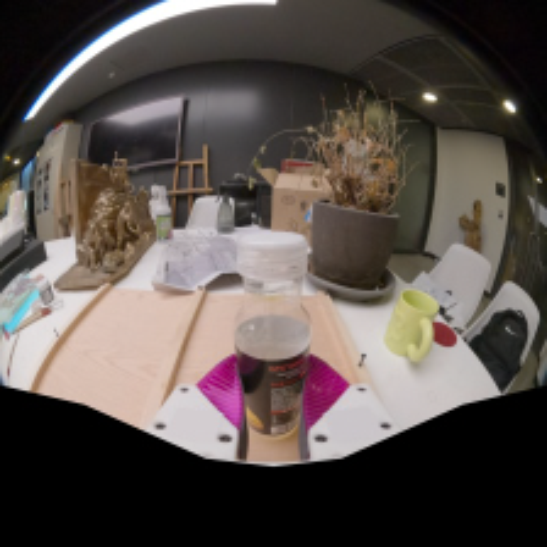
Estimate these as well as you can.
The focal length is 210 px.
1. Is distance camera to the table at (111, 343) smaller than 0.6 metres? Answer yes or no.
Yes.
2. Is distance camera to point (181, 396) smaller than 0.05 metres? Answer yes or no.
No.
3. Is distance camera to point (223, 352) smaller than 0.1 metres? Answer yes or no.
No.
